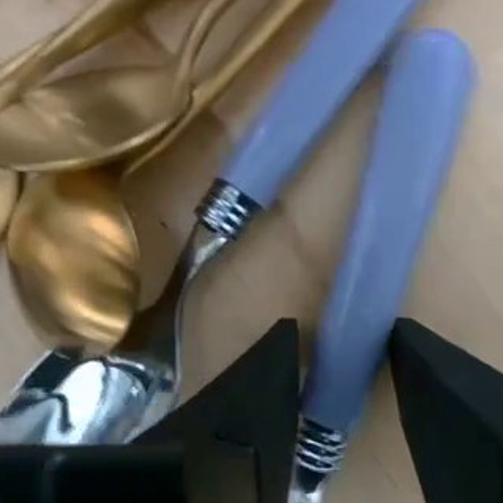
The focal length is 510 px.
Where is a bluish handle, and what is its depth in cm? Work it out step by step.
Location: (429, 84)
Endpoints: (336, 429), (443, 31)
Size in the image = √((443 − 336)² + (429 − 31)²) = 412 px
Real size ≈ 7.7 cm
Distance = focal length × real size / size in the image = 510 × 7.7 / 412 = 9.5 cm
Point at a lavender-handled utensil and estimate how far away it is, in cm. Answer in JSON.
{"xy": [90, 399], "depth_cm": 9.4}
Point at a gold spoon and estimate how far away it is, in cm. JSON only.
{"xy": [73, 240], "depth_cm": 9.3}
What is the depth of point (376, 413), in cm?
10.0
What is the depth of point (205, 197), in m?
0.10
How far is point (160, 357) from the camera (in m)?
0.10
